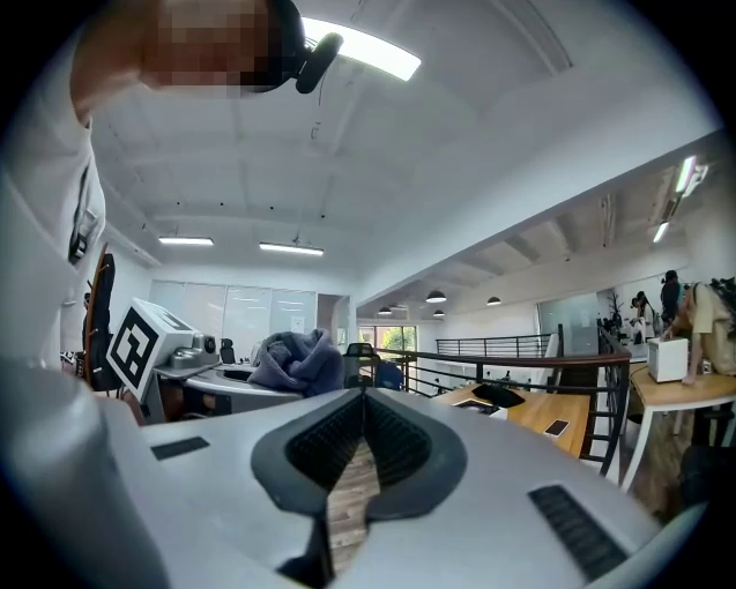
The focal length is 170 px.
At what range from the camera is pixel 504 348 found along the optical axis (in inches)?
195.64

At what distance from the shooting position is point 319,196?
281.1 cm

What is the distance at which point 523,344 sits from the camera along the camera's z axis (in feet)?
14.427

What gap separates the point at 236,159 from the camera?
1.834 m

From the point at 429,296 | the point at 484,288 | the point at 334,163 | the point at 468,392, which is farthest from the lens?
the point at 484,288

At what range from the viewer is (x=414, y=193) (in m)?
2.623

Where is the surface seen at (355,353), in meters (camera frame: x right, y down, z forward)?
(-0.153, 0.716, 2.021)

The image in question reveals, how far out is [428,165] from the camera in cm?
228.9

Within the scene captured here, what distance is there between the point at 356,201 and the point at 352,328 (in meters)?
2.881

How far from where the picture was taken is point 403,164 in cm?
226.3

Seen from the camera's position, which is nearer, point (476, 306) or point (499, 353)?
point (499, 353)

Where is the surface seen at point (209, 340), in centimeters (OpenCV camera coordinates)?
(-17.4, 4.9, 14.9)

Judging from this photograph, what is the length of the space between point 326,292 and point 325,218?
1707 mm

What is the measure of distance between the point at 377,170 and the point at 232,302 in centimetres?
384.3

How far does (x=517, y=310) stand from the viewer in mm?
4752

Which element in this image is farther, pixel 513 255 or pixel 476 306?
pixel 476 306

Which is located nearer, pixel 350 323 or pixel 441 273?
pixel 350 323

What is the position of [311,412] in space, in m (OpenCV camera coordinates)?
(-0.027, 0.056, 0.071)

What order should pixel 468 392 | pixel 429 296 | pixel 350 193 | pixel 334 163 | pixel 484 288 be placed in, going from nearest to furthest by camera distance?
1. pixel 468 392
2. pixel 334 163
3. pixel 350 193
4. pixel 429 296
5. pixel 484 288

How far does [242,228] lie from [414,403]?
4428 mm

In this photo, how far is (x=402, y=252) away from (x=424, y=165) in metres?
1.453

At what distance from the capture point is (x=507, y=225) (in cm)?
123.7

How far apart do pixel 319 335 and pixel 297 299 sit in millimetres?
4023
